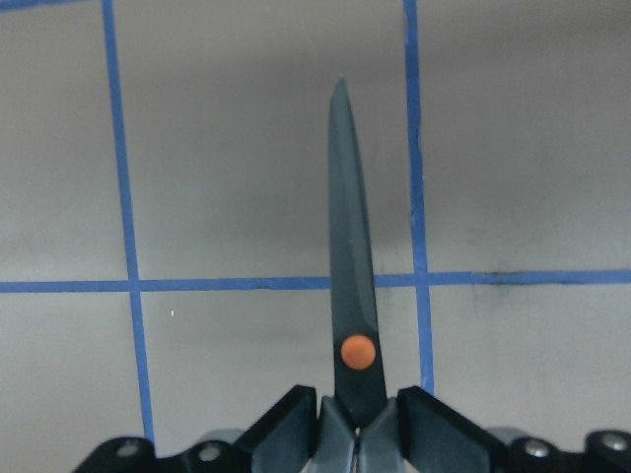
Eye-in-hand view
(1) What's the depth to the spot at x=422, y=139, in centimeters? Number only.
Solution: 34.3
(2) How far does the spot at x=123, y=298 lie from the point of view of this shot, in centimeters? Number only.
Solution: 39.5
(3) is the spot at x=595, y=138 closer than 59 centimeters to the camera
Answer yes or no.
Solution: yes
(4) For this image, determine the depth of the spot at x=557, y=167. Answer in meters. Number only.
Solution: 0.330
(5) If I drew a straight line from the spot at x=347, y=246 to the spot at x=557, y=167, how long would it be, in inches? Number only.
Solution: 9.7
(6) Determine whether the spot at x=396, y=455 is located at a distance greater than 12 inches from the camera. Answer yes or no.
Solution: no
